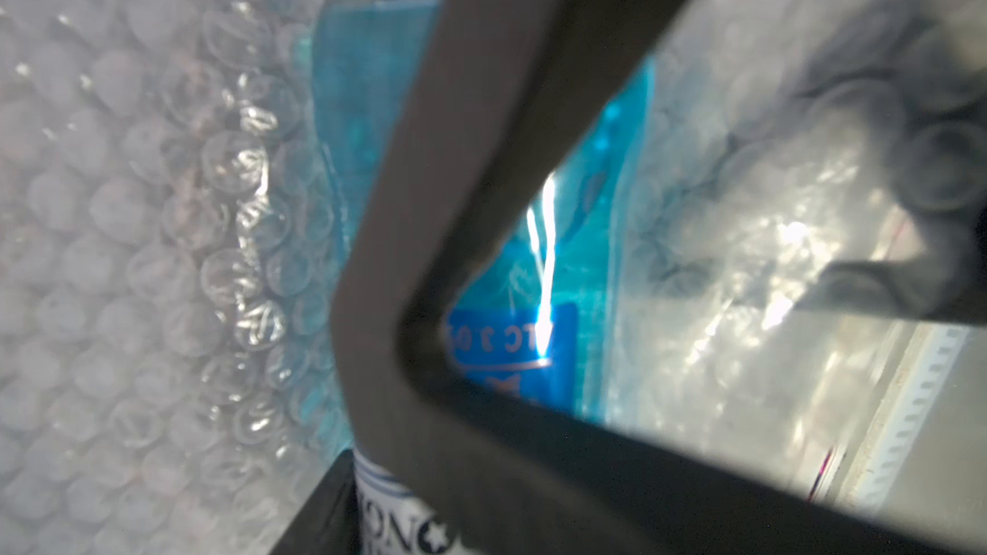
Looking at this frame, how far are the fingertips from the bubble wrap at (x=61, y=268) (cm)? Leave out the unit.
9.5
